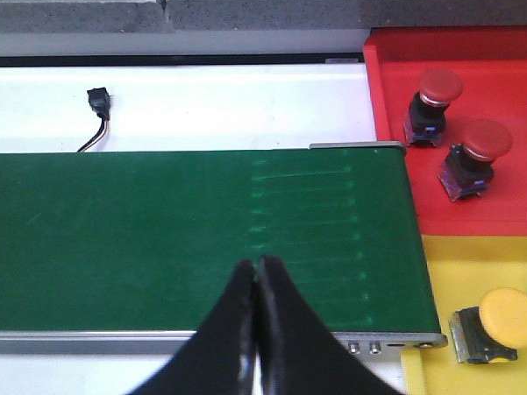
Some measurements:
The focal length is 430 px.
To grasp the yellow tray at column 443, row 281, the jaws have to slide right.
To line the gripper up with the red tray at column 504, row 212, it needs to move 21.8 centimetres to the right.
